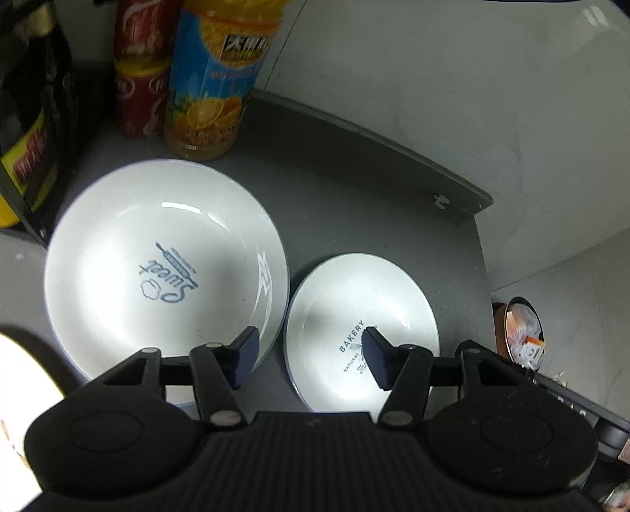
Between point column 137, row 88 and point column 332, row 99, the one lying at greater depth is point column 332, row 99.
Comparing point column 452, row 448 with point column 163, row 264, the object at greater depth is point column 163, row 264.
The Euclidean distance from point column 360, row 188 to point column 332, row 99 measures 12.0 centimetres.
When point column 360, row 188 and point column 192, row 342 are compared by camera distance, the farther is point column 360, row 188.
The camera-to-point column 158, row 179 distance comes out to 22.9 centimetres.
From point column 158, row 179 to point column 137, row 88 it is 9.4 centimetres.
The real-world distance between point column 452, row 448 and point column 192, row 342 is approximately 21.9 centimetres.
